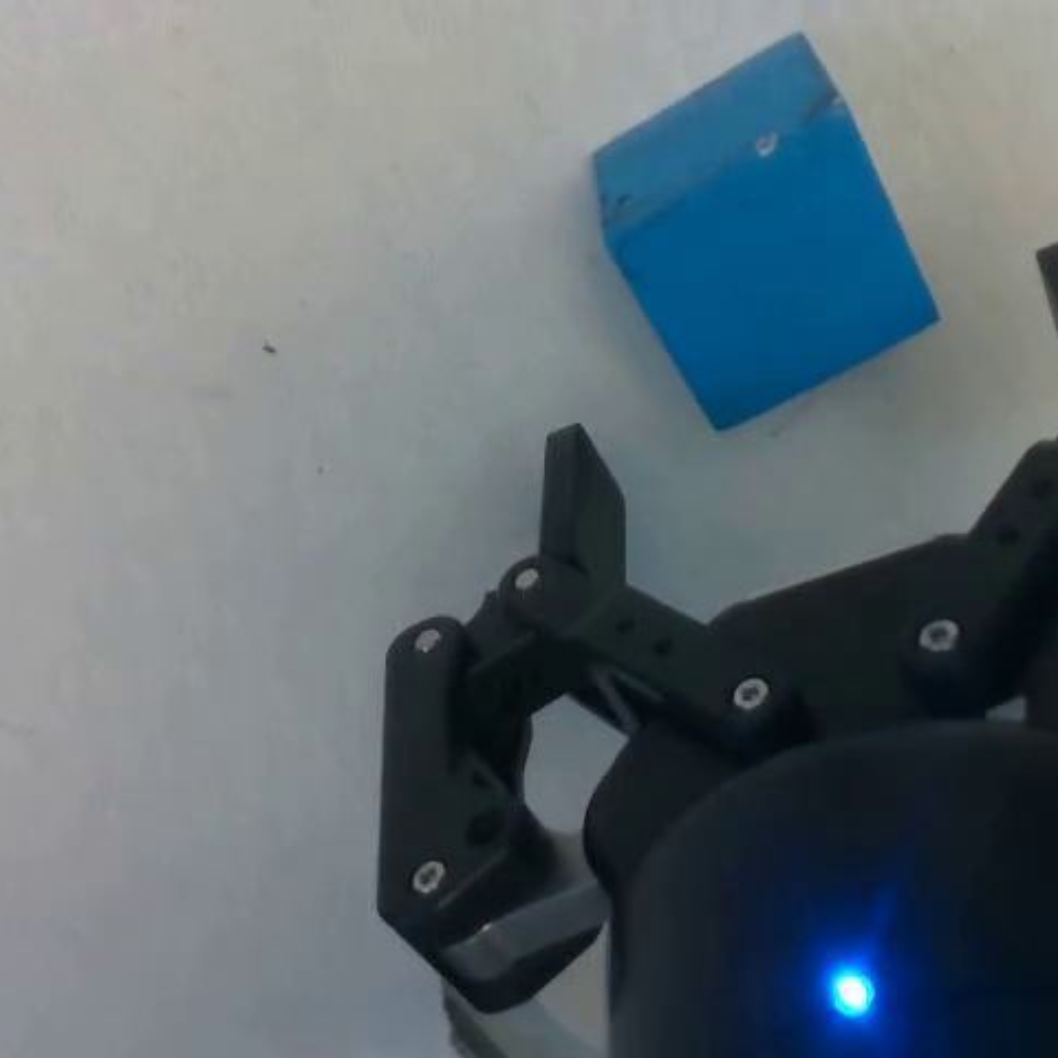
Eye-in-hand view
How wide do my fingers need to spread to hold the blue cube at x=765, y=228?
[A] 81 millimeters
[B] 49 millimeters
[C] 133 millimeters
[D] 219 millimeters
B
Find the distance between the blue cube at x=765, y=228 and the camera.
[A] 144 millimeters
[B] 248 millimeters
B
